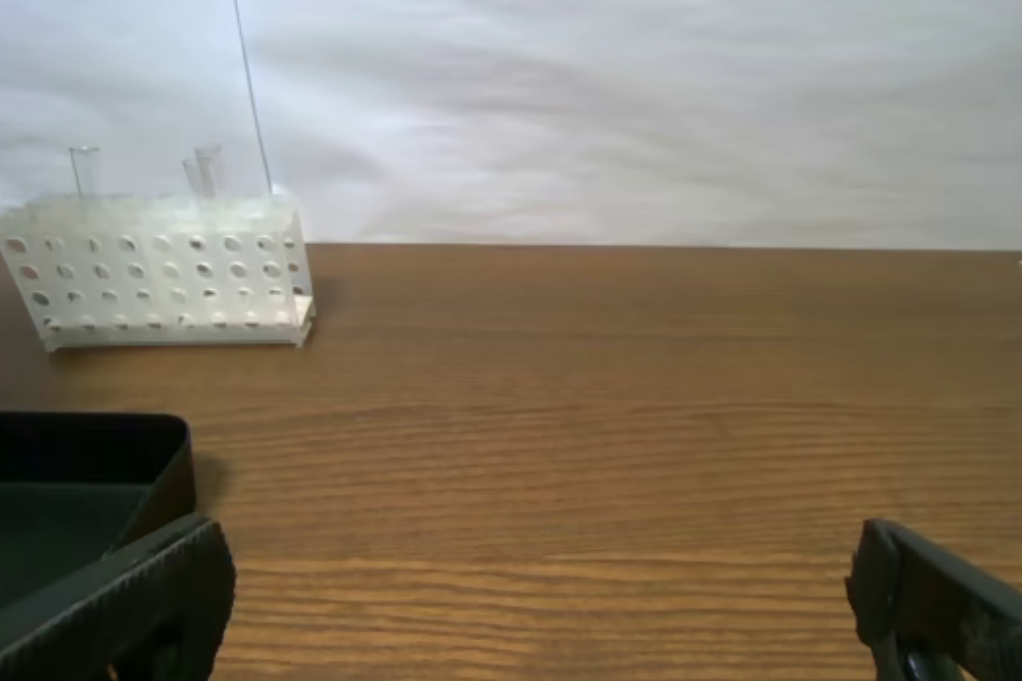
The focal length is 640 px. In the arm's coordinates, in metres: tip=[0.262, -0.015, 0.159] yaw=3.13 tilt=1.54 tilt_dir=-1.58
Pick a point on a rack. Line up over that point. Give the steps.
Rack: at (159, 293)
Going straight down, the gripper lands: below the picture
Gap right in the picture ≈ -0.256 m
Gap up in the picture ≈ 0.313 m
Picture right, in the arm's axes = (cos(yaw), sin(yaw)) = (cos(3.13), sin(3.13)) = (-1.000, 0.012)
Picture up, in the arm's axes = (-sin(yaw), cos(yaw)) = (-0.012, -1.000)
Move = gap right × picture right + gap up × picture up = -0.256 × (-1.000, 0.012) + 0.313 × (-0.012, -1.000) = (0.252, -0.316) m
Target = tip + move = (0.262, -0.015) + (0.252, -0.316) = (0.514, -0.331) m
Length of the move = √(0.252² + (-0.316)²) = 0.404 m
Lined up before moving (within 0.02 m)? 0.404 ≥ 0.02, so no
